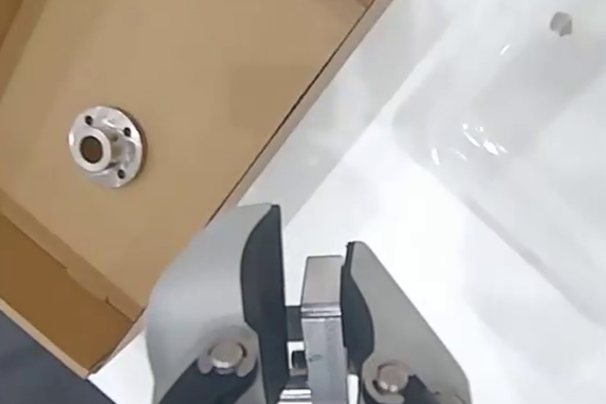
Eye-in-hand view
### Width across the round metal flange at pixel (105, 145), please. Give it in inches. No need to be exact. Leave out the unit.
2

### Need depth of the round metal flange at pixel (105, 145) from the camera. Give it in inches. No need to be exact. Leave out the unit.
14

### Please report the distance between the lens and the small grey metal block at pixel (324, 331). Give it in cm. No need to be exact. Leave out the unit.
12

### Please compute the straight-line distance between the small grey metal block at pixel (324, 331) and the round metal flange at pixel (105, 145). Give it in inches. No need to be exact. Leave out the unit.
11

